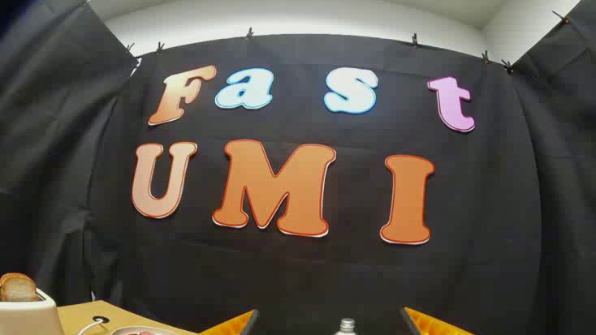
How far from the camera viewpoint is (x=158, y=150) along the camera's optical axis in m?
0.99

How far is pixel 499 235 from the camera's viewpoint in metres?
0.66

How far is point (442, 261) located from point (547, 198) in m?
0.50

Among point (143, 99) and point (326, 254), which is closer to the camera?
point (326, 254)

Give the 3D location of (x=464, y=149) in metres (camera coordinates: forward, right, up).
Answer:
(0.796, 0.570, 0.091)

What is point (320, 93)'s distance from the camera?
961 millimetres

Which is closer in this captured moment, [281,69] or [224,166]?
[224,166]

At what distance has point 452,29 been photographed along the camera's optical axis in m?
1.44

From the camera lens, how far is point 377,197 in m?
0.78

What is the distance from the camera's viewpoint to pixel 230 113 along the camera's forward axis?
987 mm

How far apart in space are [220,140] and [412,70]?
32.21 inches

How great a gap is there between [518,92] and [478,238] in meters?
0.82

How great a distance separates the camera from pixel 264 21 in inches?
58.34

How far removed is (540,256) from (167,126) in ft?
5.12

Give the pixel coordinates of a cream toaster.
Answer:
[23, 328]

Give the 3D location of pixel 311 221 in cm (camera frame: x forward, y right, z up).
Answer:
(77.8, 3.8, -18.5)

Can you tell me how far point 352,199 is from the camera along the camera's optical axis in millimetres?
784
